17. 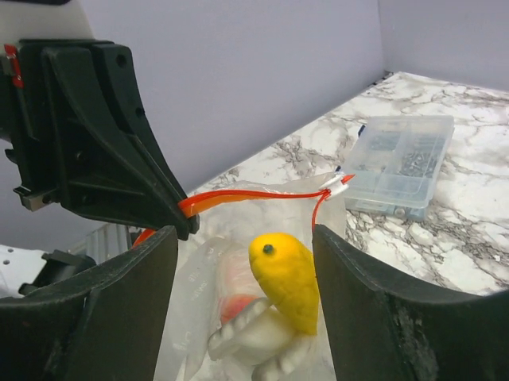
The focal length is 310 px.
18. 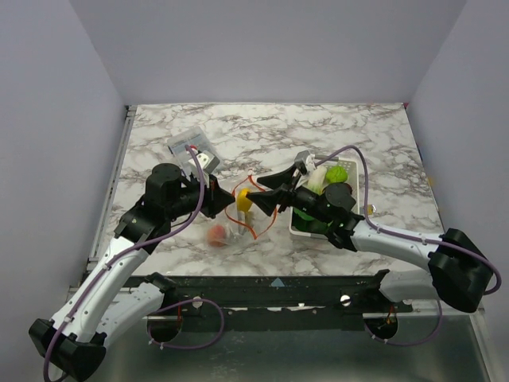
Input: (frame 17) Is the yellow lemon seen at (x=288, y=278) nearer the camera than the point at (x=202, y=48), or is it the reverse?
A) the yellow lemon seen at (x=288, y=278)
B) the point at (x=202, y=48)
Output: A
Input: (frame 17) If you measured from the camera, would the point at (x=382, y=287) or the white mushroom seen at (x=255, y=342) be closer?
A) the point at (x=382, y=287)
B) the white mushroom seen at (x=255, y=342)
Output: A
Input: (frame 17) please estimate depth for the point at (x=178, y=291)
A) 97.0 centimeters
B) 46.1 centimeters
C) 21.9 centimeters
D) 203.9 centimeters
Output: B
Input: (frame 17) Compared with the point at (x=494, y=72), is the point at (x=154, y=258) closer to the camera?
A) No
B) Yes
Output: B
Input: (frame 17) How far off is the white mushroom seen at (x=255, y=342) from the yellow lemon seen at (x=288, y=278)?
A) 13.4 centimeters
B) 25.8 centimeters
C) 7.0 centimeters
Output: C
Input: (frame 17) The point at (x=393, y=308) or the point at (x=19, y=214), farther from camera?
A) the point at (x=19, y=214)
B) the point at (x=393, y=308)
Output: A
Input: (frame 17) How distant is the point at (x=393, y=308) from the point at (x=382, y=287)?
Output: 1.4 centimeters
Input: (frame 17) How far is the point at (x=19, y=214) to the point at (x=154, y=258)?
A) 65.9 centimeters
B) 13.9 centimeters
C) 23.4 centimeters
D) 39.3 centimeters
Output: A
